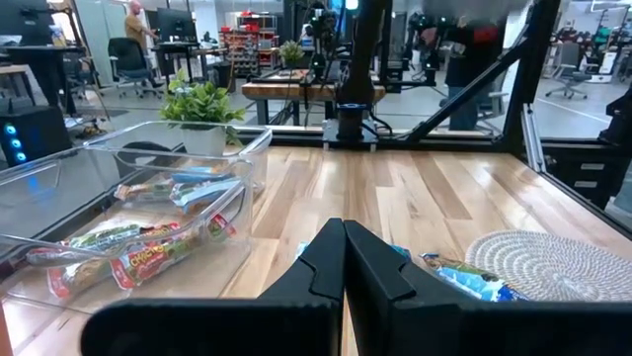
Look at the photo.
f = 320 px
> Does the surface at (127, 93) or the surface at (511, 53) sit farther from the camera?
surface at (127, 93)
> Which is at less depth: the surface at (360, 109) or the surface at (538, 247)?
surface at (538, 247)
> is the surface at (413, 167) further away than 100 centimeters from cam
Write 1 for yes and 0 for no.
0
